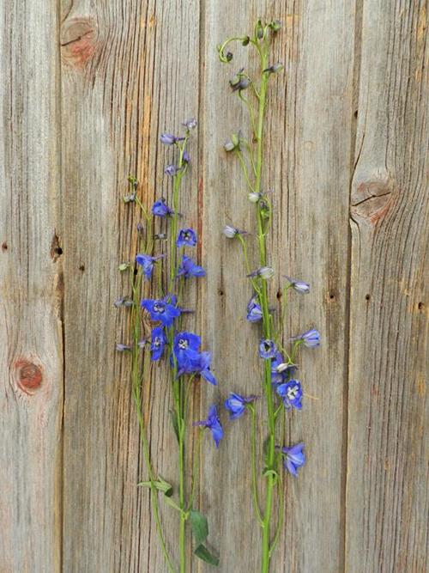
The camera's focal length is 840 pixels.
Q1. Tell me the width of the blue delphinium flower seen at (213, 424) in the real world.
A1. 0.026 metres.

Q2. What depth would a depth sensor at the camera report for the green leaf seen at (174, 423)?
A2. 0.857 metres.

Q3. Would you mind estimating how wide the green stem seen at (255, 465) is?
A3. 0.004 metres.

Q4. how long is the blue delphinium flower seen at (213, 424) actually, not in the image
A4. 0.039 metres.

